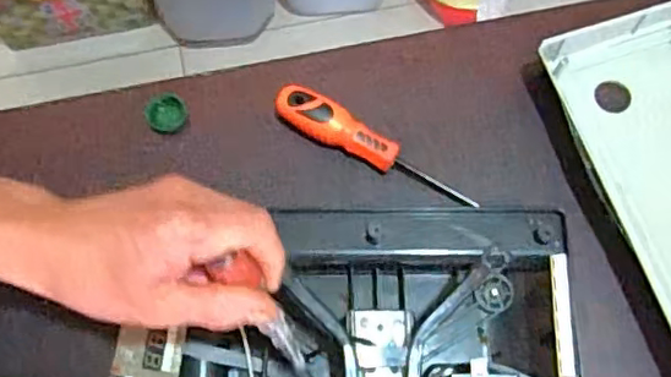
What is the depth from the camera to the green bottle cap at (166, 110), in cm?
57.9
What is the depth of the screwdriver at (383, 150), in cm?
56.2
